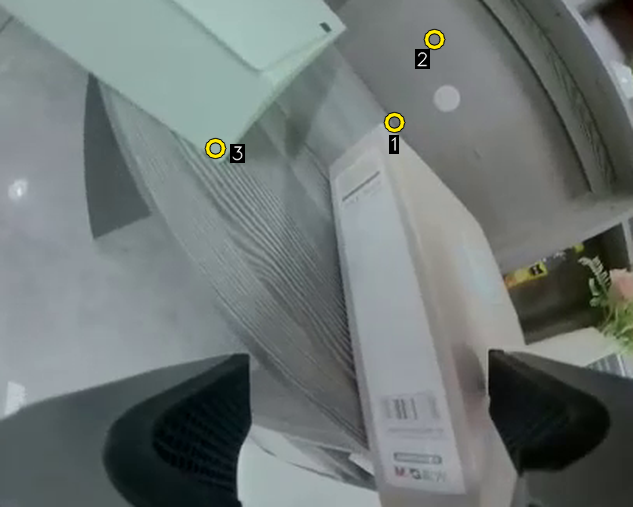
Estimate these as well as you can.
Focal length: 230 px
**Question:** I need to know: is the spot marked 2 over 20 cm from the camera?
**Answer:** Yes.

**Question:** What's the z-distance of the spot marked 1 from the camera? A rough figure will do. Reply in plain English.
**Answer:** Maybe 41 cm.

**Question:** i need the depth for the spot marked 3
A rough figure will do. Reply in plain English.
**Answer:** 11 cm, roughly.

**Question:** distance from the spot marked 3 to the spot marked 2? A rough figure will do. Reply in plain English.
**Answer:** It comes to 46 cm.

